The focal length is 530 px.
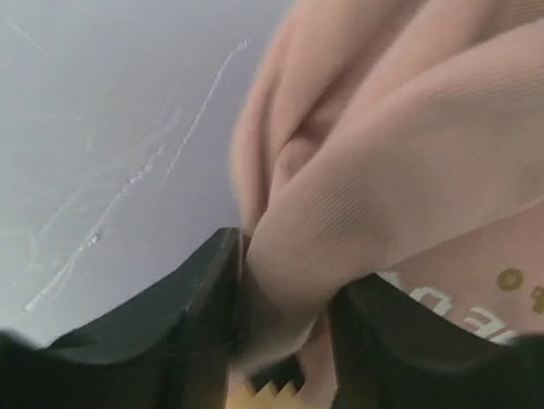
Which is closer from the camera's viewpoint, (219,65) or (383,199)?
(383,199)

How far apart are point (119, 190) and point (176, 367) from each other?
0.200 meters

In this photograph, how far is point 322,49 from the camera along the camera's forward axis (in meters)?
0.123

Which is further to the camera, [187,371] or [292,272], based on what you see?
[292,272]

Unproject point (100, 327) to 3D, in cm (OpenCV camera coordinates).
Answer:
(-2.6, 1.9, 8.2)

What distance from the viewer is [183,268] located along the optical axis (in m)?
0.113

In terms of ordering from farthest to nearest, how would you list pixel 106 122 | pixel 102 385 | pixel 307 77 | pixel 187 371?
pixel 106 122
pixel 307 77
pixel 187 371
pixel 102 385

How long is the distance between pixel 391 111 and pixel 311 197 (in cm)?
2.5

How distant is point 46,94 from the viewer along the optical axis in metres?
0.211

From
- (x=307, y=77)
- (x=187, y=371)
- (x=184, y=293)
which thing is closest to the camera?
(x=187, y=371)

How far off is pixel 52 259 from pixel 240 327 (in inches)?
5.87

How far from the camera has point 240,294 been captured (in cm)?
13.0

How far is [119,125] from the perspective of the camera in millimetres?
238

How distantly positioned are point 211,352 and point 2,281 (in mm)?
179

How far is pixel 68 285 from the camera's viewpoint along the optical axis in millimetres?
263

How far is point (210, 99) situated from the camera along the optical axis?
0.261 metres

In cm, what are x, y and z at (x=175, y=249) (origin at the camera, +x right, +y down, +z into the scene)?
(-5.3, 2.5, 29.6)

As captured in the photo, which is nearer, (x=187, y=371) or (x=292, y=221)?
(x=187, y=371)

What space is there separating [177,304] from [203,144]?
187 millimetres

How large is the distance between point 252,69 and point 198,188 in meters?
0.069

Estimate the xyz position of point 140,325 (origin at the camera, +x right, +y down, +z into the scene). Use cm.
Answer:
(-2.0, 1.8, 8.3)

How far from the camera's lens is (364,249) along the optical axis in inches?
4.64

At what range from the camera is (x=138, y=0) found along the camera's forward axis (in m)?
0.215
